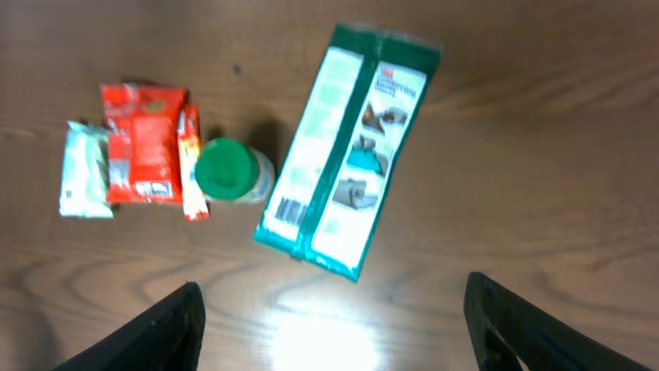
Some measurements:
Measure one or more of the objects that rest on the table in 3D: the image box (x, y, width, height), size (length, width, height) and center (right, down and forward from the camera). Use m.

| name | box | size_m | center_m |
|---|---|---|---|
| bottle with green lid | [195, 138, 80, 65] | [0.068, 0.063, 0.084] | [-0.100, -0.012, 0.390] |
| green and white packet | [253, 25, 188, 256] | [0.297, 0.135, 0.018] | [0.021, -0.050, 0.406] |
| red snack packet | [101, 83, 85, 121] | [0.158, 0.109, 0.037] | [-0.248, -0.056, 0.443] |
| green and white packet | [60, 122, 53, 96] | [0.130, 0.077, 0.029] | [-0.331, -0.020, 0.459] |

